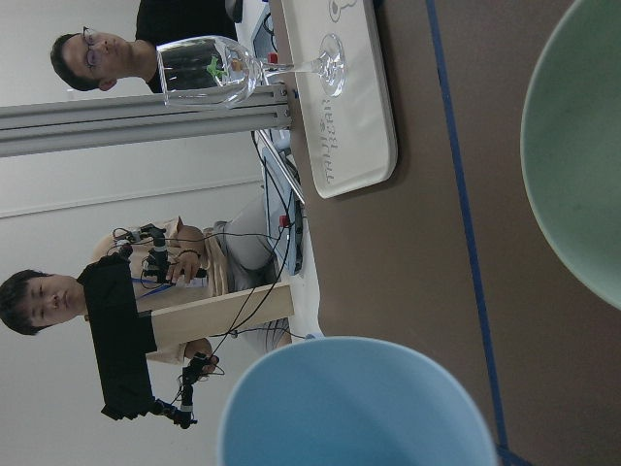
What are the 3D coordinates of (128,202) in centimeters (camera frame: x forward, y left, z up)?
(244.5, 98.9, 18.0)

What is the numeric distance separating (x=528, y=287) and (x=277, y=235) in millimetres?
955

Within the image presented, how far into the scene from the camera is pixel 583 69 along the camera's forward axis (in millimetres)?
199

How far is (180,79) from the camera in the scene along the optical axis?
0.46 meters

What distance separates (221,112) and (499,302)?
1.614ft

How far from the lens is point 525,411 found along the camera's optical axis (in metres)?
0.34

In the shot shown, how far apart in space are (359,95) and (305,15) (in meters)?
0.18

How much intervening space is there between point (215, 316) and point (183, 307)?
0.09 metres

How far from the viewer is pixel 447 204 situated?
37.9 centimetres

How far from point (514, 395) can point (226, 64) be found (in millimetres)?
404

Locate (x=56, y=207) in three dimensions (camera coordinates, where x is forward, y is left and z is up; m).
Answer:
(2.334, 1.317, 0.147)

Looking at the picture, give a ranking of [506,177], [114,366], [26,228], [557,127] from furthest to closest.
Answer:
1. [26,228]
2. [114,366]
3. [506,177]
4. [557,127]

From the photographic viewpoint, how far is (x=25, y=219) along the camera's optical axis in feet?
7.49

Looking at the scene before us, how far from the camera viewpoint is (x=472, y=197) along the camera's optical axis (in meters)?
0.35

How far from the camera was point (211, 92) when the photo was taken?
474 mm

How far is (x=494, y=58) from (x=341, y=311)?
436 millimetres

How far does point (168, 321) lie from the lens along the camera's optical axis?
124.0cm

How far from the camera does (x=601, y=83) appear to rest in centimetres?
20.4

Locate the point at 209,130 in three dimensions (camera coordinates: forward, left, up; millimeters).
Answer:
(677, 153, 158)

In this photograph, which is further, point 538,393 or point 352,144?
point 352,144

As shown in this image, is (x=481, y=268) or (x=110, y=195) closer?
(x=481, y=268)

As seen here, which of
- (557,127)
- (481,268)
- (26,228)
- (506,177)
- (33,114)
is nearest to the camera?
(557,127)
